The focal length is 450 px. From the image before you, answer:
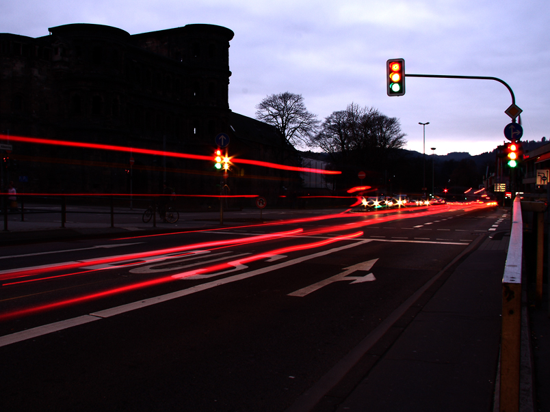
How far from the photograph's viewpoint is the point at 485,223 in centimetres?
2596

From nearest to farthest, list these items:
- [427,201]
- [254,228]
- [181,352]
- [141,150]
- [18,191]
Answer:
[181,352], [254,228], [18,191], [141,150], [427,201]

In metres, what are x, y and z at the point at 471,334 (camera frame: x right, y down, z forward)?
(2.04, 1.33, 4.72)

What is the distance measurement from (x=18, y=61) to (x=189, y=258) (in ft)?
167

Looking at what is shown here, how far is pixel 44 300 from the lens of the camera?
6074 millimetres

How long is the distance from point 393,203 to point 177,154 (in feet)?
91.2

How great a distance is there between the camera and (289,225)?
893 inches

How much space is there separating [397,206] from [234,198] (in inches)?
848

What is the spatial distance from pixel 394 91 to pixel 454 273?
836cm

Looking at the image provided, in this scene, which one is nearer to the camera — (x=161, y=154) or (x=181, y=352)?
(x=181, y=352)

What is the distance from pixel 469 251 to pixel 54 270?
1011 centimetres

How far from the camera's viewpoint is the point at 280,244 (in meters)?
13.7

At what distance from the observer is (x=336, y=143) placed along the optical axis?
7139 centimetres

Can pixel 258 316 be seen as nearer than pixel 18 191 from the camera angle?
Yes

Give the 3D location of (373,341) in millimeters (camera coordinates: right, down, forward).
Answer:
(996, 1374, 4568)

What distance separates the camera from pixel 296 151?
7057 centimetres

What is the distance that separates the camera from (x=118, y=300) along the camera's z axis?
6179 mm

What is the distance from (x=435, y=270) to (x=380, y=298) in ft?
10.6

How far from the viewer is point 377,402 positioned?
315 centimetres

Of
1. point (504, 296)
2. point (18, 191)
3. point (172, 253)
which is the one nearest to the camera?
point (504, 296)

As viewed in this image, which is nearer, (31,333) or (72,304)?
(31,333)

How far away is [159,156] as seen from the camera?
187 feet

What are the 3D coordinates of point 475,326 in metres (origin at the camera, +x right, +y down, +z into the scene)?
(2.20, 1.33, 5.00)
